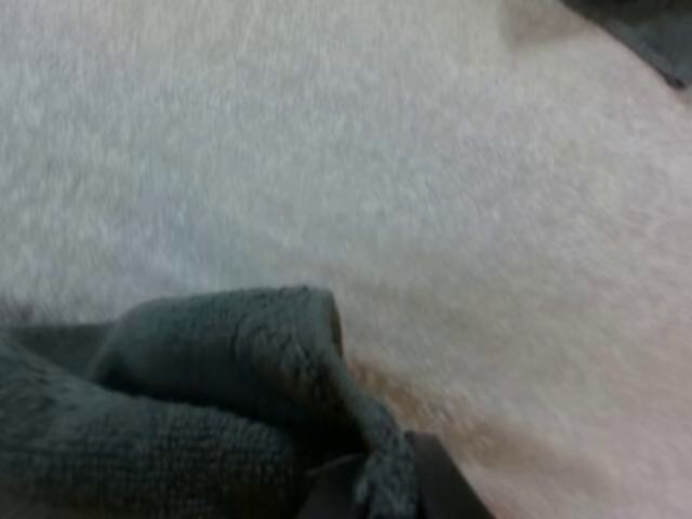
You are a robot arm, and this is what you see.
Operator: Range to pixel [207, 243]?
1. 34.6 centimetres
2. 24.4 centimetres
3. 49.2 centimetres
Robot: 1
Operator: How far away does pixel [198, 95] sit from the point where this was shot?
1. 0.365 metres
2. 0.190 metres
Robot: 1
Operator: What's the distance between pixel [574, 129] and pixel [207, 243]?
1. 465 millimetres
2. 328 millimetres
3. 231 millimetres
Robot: 3
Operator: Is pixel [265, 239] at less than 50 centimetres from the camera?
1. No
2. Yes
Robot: 2
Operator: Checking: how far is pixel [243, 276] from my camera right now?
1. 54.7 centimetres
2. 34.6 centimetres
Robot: 2
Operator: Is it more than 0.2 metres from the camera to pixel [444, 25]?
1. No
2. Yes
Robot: 2
